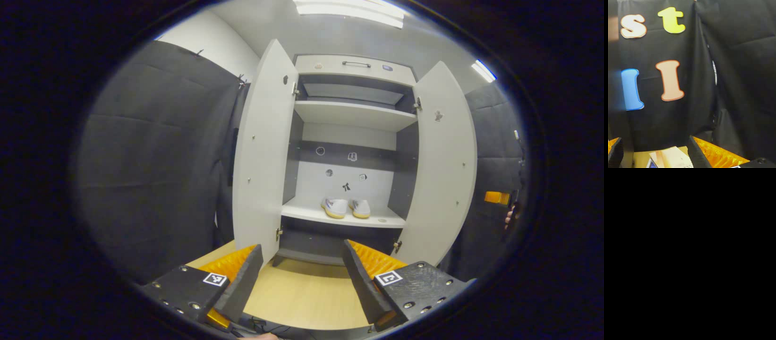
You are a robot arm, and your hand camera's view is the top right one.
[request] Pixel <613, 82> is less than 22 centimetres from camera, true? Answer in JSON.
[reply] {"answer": false}
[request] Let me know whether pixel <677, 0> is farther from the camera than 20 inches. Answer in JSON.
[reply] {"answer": true}
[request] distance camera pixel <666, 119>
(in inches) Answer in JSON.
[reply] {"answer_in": 33.4}
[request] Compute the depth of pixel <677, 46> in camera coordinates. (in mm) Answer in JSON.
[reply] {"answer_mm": 900}
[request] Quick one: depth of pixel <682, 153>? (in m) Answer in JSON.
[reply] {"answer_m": 0.578}
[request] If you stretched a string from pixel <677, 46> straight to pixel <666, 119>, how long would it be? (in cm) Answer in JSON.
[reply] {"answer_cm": 57.2}
